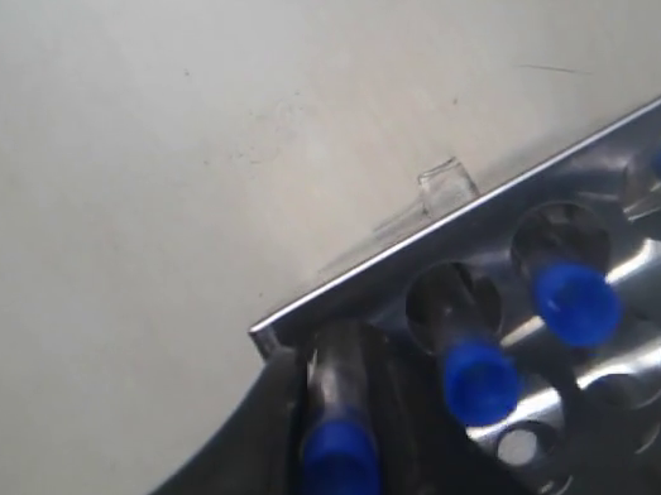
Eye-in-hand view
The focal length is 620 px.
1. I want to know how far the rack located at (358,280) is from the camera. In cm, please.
roughly 13.3 centimetres
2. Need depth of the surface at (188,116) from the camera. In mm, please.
roughly 225 millimetres
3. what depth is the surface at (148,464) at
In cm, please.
roughly 22.7 centimetres
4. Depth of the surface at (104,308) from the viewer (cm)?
roughly 22.8 centimetres
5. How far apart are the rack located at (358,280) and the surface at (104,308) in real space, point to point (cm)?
roughly 13.0 centimetres
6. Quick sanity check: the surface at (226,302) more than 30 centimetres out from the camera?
no
